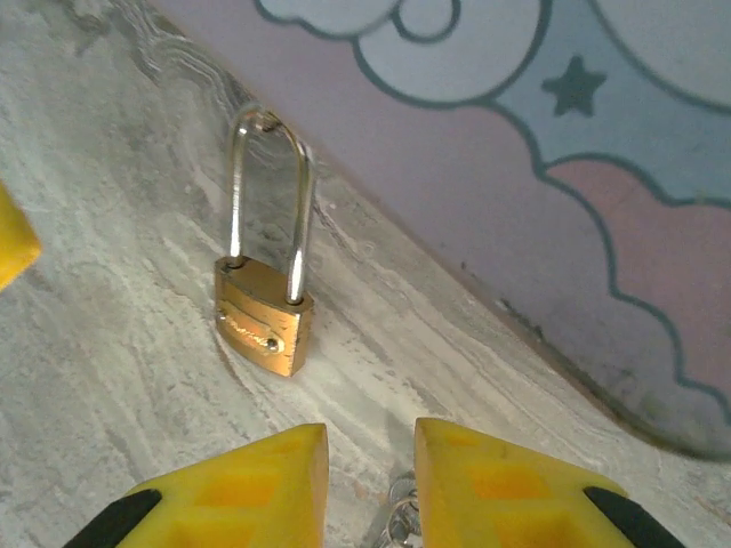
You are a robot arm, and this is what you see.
Would pushing the padlock at [262, 314] to the right, as seen from the camera, move it toward the silver key at [401, 520]?
Answer:
Yes
From the camera's view, does putting your hand on the left side of the silver key at [401, 520] and pushing move the silver key at [401, 520] toward the padlock at [262, 314]?
Answer:
No
